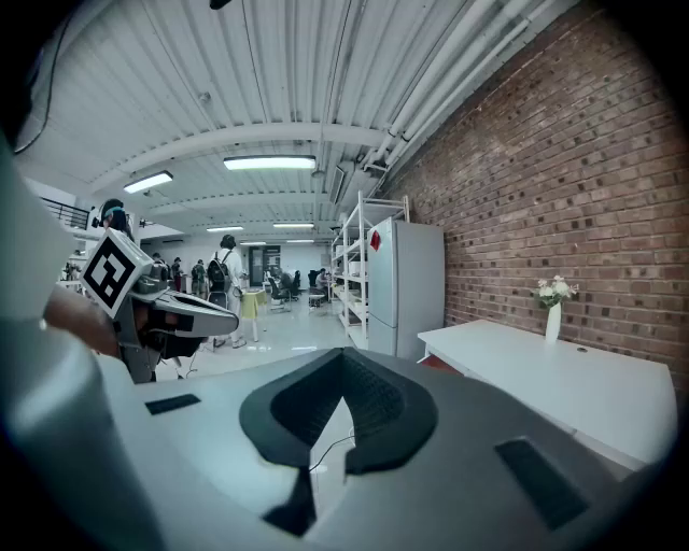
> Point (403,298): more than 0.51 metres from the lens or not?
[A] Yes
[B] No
A
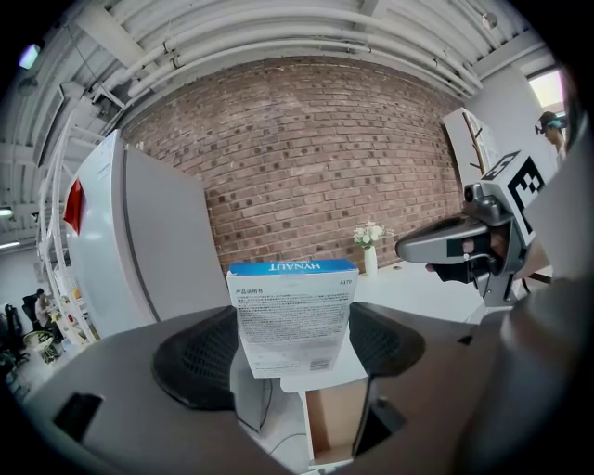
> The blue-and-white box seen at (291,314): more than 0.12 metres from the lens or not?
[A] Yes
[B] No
B
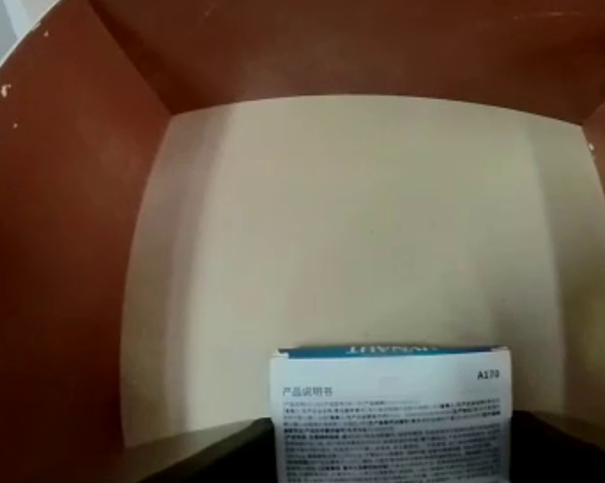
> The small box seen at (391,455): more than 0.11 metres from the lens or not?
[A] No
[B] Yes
A
